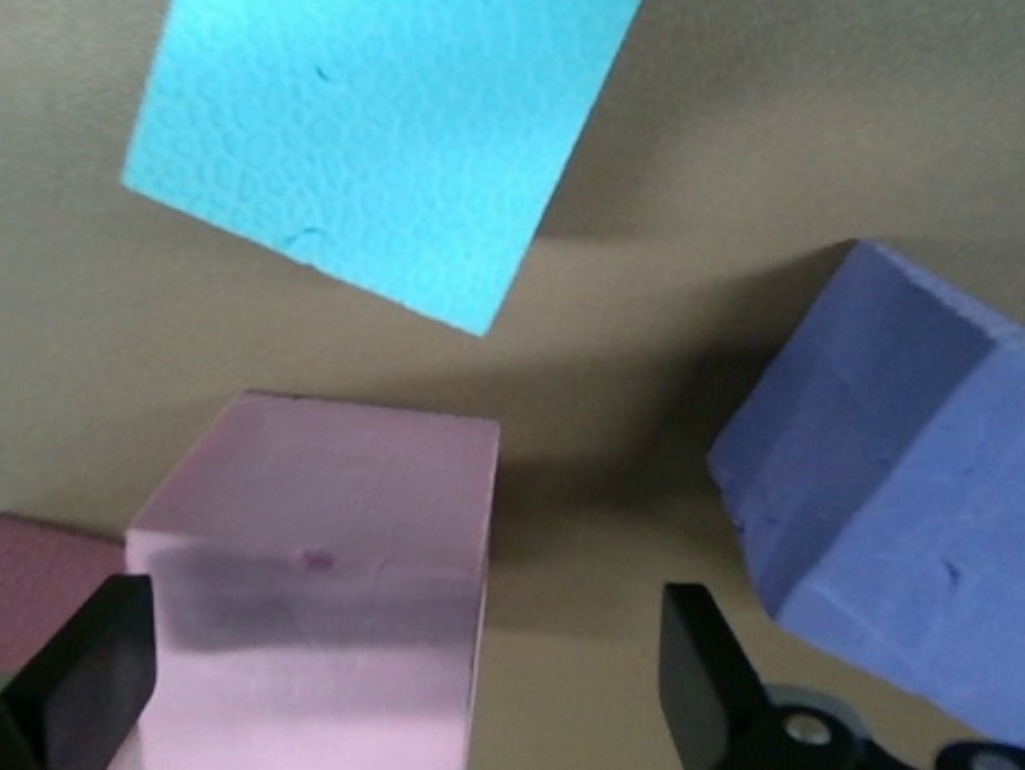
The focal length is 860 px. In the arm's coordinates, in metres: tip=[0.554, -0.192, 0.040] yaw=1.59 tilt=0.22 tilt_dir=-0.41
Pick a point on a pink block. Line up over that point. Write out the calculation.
Pink block: pixel (327, 593)
Going straight down, the gripper lands at: (408, 627)
Offset right in the image ≈ -0.011 m
Offset up in the image ≈ 0.016 m
Image right, in the arm's axes = (cos(yaw), sin(yaw)) = (cos(1.59), sin(1.59)) = (-0.019, 1.000)
Image up, in the arm's axes = (-sin(yaw), cos(yaw)) = (-1.000, -0.019)
Move = offset right × image right + offset up × image up = -0.011 × (-0.019, 1.000) + 0.016 × (-1.000, -0.019) = (-0.016, -0.011) m
Goal = tip + move = (0.554, -0.192) + (-0.016, -0.011) = (0.538, -0.203) m
Length of the move = √((-0.016)² + (-0.011)²) = 0.019 m
Lined up before moving (within 0.02 m)? 0.019 < 0.02, so yes
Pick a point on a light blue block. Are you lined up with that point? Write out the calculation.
Light blue block: pixel (390, 70)
Going straight down, the gripper lands at: (408, 627)
Offset right in the image ≈ 0.005 m, after correcting for the viewing angle (in raw pixels, the point is left of the landing spot)
Offset up in the image ≈ 0.103 m
Image right, in the arm's axes = (cos(yaw), sin(yaw)) = (cos(1.59), sin(1.59)) = (-0.019, 1.000)
Image up, in the arm's axes = (-sin(yaw), cos(yaw)) = (-1.000, -0.019)
Move = offset right × image right + offset up × image up = 0.005 × (-0.019, 1.000) + 0.103 × (-1.000, -0.019) = (-0.103, 0.003) m
Goal = tip + move = (0.554, -0.192) + (-0.103, 0.003) = (0.451, -0.189) m
Length of the move = √((-0.103)² + 0.003²) = 0.103 m
Lined up (within 0.02 m)? 0.103 ≥ 0.02, so no
